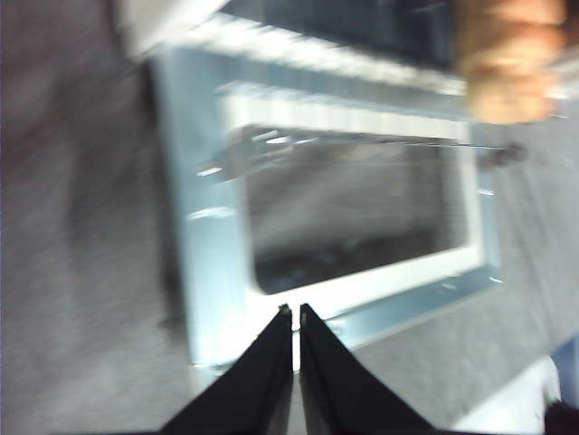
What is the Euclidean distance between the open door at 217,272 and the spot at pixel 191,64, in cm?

~10.0 cm

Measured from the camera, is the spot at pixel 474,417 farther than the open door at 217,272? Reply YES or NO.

YES.

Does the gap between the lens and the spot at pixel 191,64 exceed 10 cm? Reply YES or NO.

YES.

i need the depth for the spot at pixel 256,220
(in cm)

It's 25.9 cm away.

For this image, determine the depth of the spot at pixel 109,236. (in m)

Somewhere near 0.204 m.

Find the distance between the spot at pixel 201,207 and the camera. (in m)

The camera is 0.194 m from the spot at pixel 201,207.

